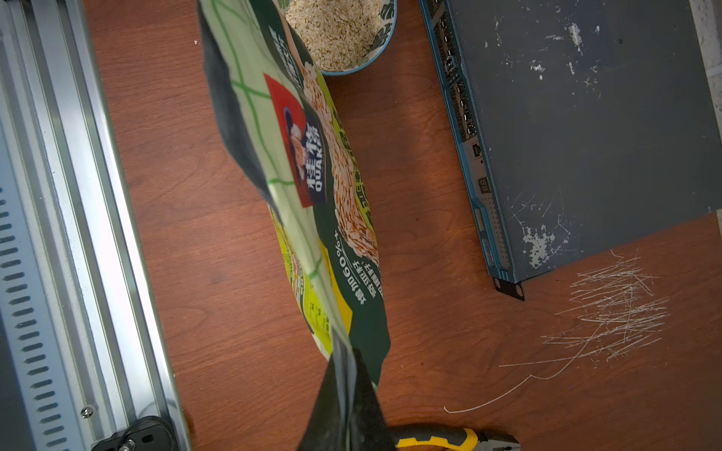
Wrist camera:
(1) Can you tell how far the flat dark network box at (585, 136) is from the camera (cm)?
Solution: Roughly 27.0 centimeters from the viewpoint.
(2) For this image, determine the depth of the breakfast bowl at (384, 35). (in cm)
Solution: Roughly 23.9 centimeters.
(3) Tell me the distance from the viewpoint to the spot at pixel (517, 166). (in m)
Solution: 0.260 meters.
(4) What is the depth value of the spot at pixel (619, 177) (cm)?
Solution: 27.4 centimeters or so.
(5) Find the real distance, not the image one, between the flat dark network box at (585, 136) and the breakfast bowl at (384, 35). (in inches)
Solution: Approximately 9.3 inches.
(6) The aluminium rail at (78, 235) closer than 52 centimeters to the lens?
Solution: Yes.
